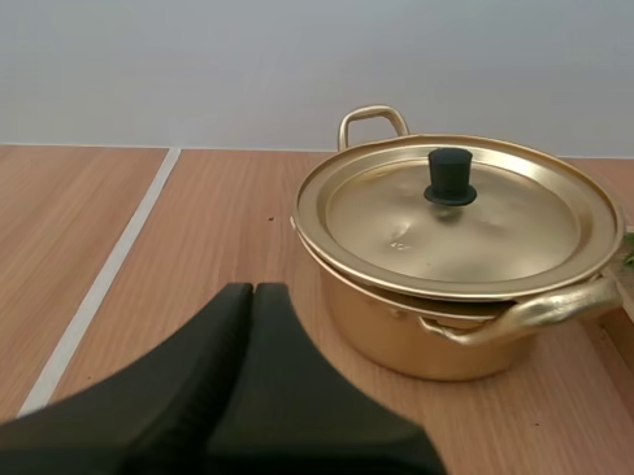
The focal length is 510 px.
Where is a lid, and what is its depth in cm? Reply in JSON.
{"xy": [481, 219], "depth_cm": 25.8}
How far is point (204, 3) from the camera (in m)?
0.428
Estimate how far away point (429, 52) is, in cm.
44.4
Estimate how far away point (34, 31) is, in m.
0.447
